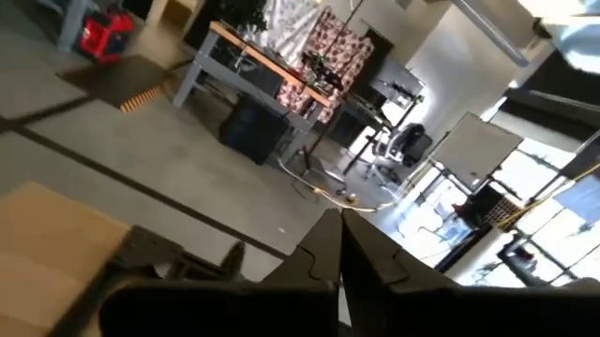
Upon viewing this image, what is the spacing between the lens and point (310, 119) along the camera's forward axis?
2975 mm

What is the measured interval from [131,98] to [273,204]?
1.383 m

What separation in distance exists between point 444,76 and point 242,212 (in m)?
3.546

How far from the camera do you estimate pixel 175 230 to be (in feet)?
5.073

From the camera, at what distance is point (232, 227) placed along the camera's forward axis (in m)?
1.860

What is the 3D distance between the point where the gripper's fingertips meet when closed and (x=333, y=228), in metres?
0.022

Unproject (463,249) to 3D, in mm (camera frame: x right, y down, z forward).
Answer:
(1117, 542, 2096)

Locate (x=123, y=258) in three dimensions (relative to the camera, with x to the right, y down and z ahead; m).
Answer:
(-0.176, 0.085, 0.294)

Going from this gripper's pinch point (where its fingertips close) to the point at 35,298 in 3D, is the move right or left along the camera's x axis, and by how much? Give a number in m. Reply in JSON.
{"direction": "left", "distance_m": 0.215}

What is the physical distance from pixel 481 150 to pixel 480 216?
1.999 m

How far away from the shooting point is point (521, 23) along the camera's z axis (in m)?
3.699

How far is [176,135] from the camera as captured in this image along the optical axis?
234.5cm

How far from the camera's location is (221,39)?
268.8 centimetres

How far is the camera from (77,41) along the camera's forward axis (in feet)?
7.917

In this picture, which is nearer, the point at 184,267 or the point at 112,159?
the point at 184,267

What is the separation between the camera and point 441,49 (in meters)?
4.003

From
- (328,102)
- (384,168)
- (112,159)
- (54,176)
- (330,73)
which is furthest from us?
(384,168)

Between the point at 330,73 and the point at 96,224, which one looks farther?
the point at 330,73

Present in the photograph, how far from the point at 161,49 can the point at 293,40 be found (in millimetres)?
1733

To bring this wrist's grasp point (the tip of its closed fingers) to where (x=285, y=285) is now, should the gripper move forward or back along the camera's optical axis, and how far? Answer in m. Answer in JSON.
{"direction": "back", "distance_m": 0.072}

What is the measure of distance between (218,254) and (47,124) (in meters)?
1.145

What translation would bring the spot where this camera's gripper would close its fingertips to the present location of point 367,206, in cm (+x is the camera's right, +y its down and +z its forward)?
(76.4, 40.2, 356.2)

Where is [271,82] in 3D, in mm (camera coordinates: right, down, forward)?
(-296, -837, 2856)

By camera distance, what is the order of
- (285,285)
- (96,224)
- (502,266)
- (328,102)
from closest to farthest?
1. (285,285)
2. (96,224)
3. (502,266)
4. (328,102)

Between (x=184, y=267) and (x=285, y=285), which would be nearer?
(x=285, y=285)

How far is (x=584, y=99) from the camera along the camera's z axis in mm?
3429

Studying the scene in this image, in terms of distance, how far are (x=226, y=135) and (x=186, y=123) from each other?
13.85 inches
